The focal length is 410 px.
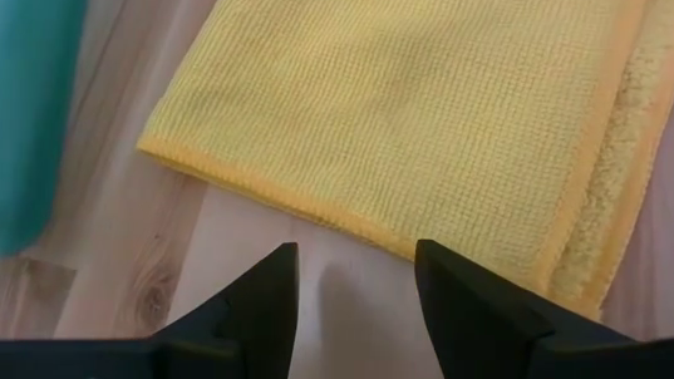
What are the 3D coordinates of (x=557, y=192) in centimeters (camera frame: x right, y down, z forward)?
(6.0, 0.1, 11.4)

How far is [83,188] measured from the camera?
0.157 meters

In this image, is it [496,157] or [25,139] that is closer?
[496,157]

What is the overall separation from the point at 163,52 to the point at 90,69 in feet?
0.126

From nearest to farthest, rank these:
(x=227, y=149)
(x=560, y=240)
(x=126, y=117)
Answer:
(x=560, y=240)
(x=227, y=149)
(x=126, y=117)

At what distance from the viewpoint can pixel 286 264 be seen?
89 millimetres

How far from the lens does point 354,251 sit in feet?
0.405

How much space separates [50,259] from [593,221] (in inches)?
7.18

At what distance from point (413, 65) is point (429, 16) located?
20 mm

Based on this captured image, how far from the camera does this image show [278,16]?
14.8cm

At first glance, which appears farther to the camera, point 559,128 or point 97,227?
point 97,227

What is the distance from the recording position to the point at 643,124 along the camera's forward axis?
116 millimetres

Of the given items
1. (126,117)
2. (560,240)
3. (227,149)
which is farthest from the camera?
(126,117)

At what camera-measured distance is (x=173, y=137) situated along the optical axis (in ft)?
0.455

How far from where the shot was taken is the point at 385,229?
0.120 meters

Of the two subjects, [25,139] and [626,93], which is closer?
[626,93]

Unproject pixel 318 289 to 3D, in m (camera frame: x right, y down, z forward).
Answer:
(-0.006, 0.030, 0.122)

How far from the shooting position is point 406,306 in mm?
115

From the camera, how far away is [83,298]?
0.140 meters

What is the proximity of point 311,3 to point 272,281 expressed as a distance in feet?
0.369

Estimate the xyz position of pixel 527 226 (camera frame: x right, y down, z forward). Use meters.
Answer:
(0.051, 0.010, 0.112)

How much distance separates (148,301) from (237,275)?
1.31 inches

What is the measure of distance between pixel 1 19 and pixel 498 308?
197 millimetres
